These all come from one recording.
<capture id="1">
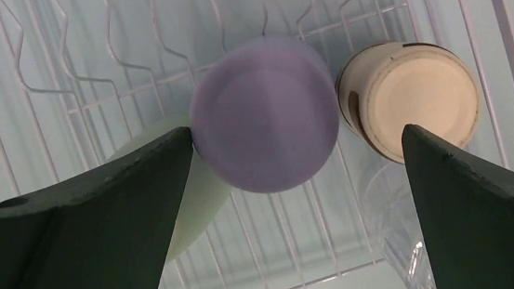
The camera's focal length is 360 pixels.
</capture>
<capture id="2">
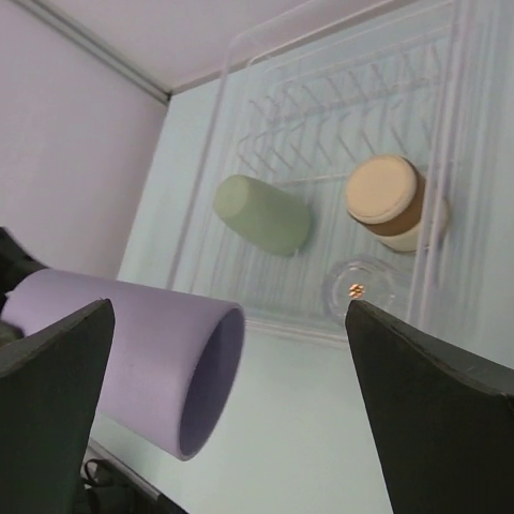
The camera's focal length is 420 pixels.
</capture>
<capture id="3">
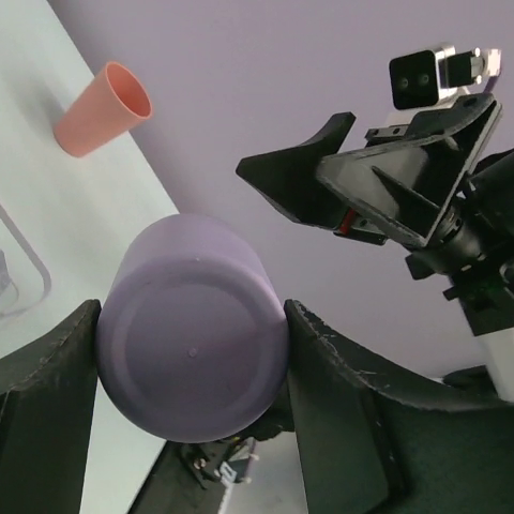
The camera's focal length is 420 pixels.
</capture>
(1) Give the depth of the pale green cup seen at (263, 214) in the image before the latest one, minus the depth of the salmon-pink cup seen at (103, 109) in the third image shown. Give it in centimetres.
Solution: -9.5 cm
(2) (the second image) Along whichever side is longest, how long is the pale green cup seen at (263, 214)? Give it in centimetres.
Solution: 12.5 cm
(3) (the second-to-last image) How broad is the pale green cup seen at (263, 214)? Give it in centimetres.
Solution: 6.9 cm
